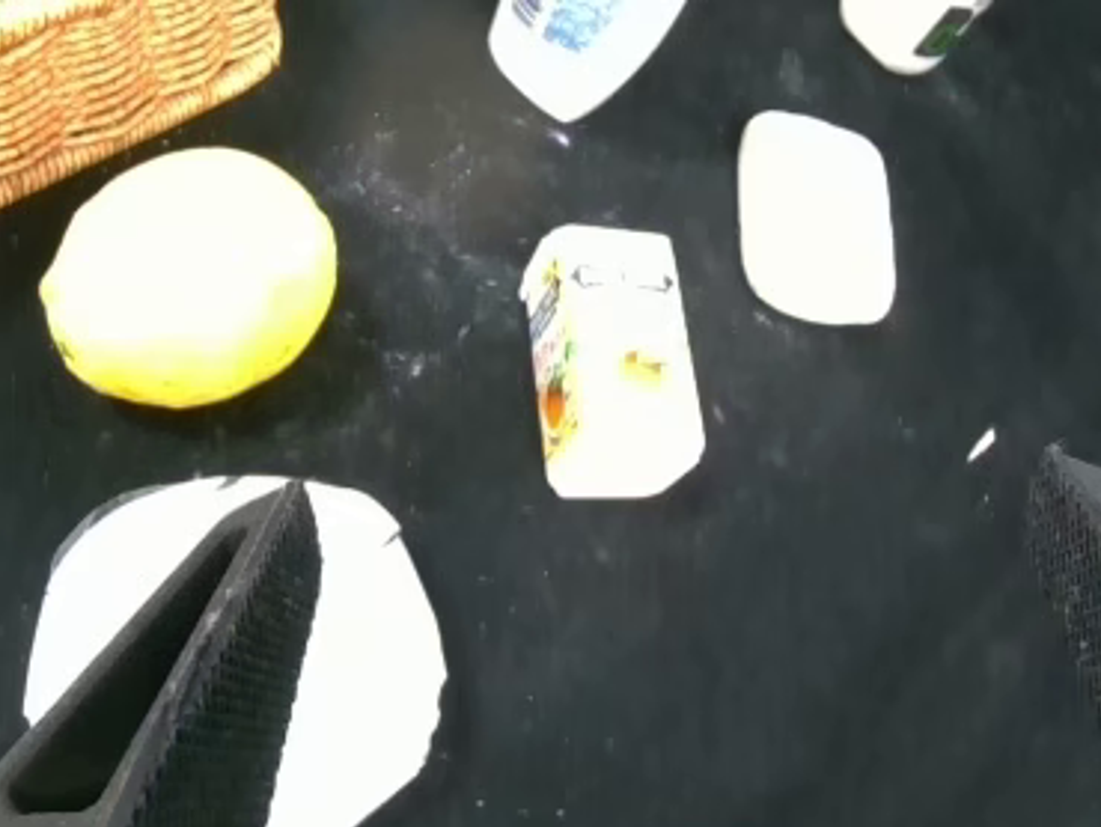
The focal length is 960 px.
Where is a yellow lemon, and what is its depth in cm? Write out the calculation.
Location: (185, 293)
Edges: (57, 345), (320, 213)
Apparent span = √((320 − 57)² + (345 − 213)²) = 294 px
True span ≈ 7.7 cm
Depth = focal length × true span / apparent span = 960 × 7.7 / 294 = 25.1 cm
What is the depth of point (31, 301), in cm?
28.0
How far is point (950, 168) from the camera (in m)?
0.44
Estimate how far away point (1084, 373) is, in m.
0.43
